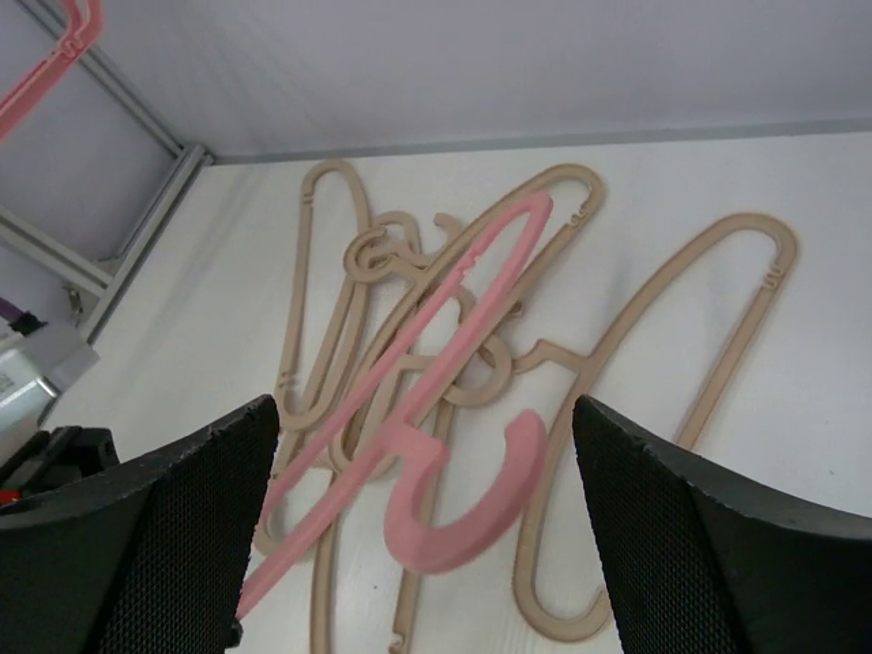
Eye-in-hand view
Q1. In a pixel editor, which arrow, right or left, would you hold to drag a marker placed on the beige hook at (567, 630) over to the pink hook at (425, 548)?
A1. Left

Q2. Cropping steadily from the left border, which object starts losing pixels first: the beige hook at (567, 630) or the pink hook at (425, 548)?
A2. The pink hook

